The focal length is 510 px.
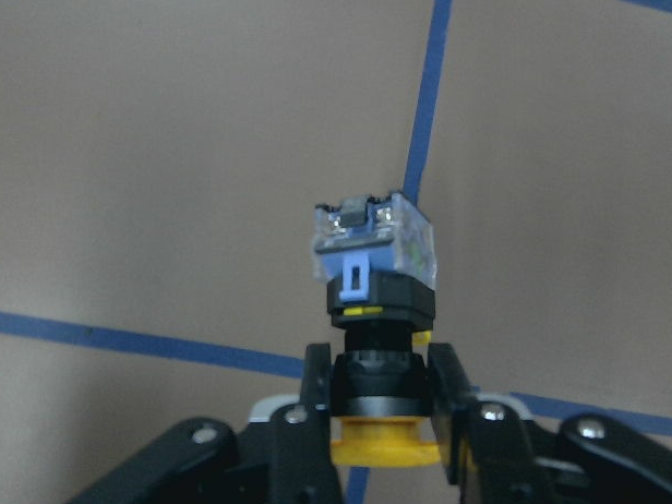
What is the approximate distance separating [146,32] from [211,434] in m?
0.22

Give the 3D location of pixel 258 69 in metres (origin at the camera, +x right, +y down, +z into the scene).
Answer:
(-0.039, -0.092, 0.258)

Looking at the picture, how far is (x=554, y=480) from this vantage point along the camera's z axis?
3.77 inches

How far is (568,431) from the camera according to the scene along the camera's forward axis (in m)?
0.10

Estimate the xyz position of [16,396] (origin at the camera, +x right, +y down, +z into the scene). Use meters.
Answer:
(-0.140, 0.063, 0.224)

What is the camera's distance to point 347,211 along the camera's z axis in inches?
6.23

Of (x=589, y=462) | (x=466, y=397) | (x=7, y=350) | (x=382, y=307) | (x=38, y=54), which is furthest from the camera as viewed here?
(x=38, y=54)

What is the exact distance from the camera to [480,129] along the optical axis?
26.5 cm

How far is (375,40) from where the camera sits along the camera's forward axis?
10.52 inches

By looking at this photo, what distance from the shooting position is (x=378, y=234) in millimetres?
154

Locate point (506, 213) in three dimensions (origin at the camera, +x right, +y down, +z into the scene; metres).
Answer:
(0.087, -0.020, 0.259)

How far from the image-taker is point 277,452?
96mm

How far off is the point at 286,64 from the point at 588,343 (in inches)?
8.16

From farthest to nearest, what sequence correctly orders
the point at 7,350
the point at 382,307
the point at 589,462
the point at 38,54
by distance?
1. the point at 38,54
2. the point at 7,350
3. the point at 382,307
4. the point at 589,462

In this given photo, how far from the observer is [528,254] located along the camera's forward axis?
25.7cm

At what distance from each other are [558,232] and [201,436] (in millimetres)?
215

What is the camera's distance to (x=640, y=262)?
26.2 centimetres

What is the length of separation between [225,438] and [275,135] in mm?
175

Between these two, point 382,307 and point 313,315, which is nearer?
point 382,307

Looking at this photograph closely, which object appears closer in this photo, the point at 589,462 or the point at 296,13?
the point at 589,462

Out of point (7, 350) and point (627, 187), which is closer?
point (7, 350)

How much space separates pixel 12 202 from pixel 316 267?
0.17 meters

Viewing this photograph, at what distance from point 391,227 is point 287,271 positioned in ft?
0.33
